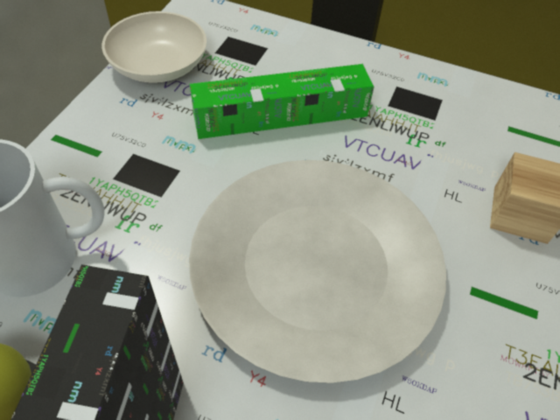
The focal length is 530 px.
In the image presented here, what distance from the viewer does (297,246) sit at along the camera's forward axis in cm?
48.0

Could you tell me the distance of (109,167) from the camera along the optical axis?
1.745 feet

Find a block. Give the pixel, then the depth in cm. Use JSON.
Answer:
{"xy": [528, 199], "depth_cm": 46.0}

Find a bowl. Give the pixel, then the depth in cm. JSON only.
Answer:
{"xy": [154, 45], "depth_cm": 64.3}

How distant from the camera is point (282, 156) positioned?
550 millimetres

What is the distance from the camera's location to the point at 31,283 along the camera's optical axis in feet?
1.419

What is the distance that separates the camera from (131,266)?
1.527 ft

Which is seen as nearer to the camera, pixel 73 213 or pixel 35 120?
pixel 73 213

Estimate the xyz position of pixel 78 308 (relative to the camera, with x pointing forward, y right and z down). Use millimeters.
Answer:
(260, -99, 48)

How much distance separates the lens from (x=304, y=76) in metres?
0.558

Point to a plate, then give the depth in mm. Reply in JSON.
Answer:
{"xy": [318, 271], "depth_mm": 465}

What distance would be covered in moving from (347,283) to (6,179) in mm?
297

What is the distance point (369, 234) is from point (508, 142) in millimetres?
209

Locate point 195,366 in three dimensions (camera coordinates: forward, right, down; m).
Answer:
(0.415, -0.066, 0.122)

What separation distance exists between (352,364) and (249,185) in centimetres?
19.2

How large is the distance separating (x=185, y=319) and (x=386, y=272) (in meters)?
0.177

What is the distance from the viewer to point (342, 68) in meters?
0.568

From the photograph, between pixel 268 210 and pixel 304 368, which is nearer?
pixel 304 368

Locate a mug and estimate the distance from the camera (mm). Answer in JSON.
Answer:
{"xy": [37, 224], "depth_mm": 397}

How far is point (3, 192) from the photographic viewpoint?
1.456 ft

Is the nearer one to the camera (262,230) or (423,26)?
(262,230)
